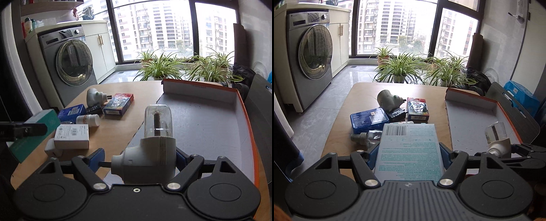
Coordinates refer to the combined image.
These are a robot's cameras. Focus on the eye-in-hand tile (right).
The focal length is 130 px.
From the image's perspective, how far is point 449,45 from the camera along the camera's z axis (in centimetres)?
168.8

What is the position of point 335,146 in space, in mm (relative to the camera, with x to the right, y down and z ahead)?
(-166, 68, 245)

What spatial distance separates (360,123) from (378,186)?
0.23 m

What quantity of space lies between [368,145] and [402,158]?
15.7cm

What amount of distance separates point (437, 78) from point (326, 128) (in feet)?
3.44

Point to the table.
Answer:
(435,102)

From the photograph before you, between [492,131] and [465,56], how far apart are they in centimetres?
201.6

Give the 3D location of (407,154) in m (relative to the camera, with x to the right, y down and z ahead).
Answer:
(-0.002, 0.035, 0.112)

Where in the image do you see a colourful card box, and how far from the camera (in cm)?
(418, 109), 35.9 cm

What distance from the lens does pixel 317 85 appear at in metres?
0.91

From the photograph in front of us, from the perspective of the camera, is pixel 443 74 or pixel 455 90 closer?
pixel 455 90

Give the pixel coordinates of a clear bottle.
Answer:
(368,137)

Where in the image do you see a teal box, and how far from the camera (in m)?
(409, 149), 0.117 m

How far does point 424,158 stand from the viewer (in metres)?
0.11

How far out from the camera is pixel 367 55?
66.84 inches

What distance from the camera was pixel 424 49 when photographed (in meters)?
1.75

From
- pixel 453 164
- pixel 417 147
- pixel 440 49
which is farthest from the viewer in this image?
pixel 440 49

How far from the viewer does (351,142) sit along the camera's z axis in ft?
0.86

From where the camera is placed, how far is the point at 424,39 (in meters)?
1.64

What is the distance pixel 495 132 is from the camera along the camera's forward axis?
8.21 inches

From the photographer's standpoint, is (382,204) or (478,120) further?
(478,120)

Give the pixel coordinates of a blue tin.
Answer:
(369, 119)
